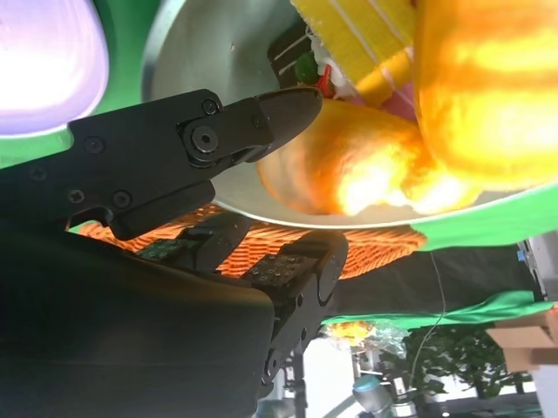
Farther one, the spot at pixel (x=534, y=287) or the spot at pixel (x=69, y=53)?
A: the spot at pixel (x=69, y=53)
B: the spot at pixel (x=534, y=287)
B
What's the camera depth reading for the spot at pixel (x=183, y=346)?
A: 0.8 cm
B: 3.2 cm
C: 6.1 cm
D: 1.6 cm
C
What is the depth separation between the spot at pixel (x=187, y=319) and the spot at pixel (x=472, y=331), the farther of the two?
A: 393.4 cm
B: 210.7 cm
A
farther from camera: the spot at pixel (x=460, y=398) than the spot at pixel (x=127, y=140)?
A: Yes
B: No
A
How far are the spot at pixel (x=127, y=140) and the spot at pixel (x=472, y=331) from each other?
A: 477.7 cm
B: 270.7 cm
A
